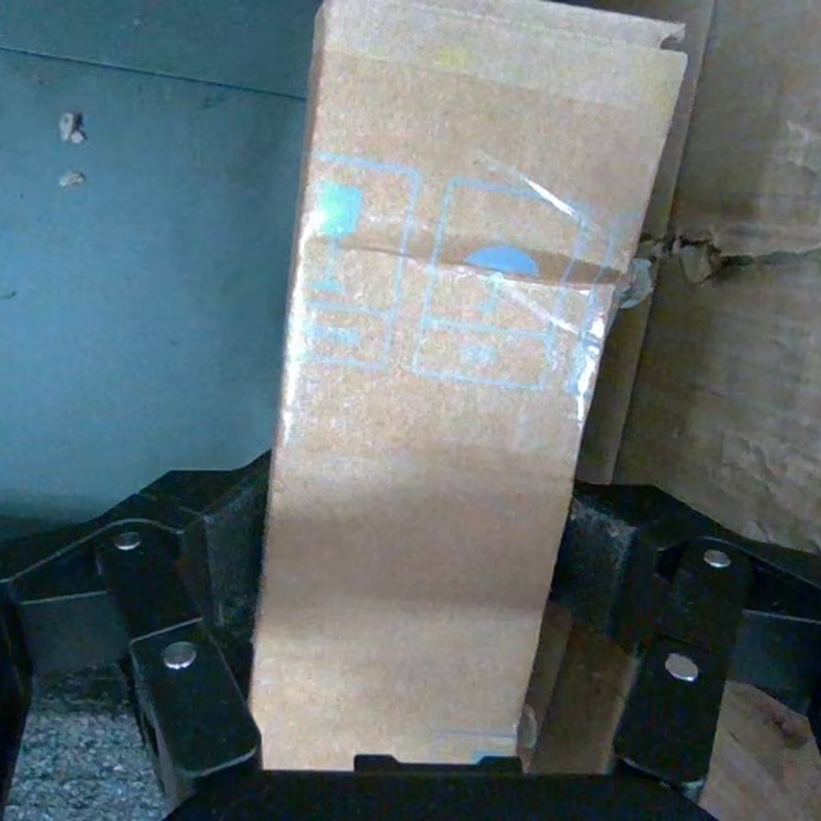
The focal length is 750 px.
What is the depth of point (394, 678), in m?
0.139
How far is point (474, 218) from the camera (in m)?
0.119
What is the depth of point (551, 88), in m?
0.115
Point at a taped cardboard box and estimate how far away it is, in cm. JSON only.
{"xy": [490, 110], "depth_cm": 11.6}
